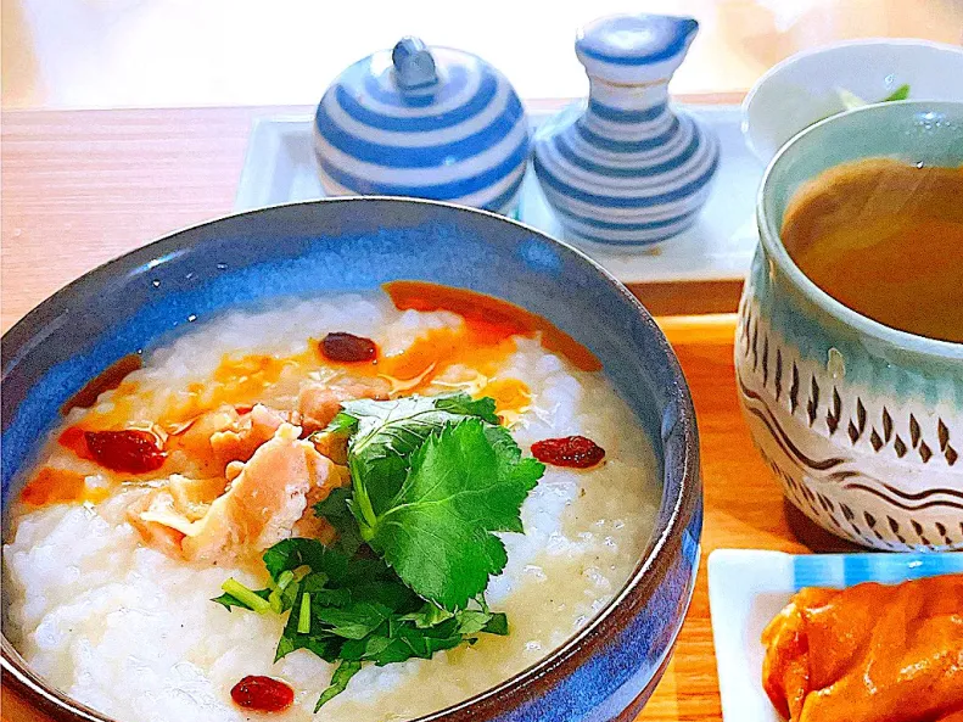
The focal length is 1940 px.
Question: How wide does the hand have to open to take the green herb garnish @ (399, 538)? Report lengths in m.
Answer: About 0.045 m.

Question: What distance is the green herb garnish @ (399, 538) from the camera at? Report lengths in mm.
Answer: About 335 mm.

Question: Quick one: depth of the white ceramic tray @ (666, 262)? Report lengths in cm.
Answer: About 50.0 cm.

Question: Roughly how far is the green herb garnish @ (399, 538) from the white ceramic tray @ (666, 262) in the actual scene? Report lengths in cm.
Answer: About 18.9 cm.

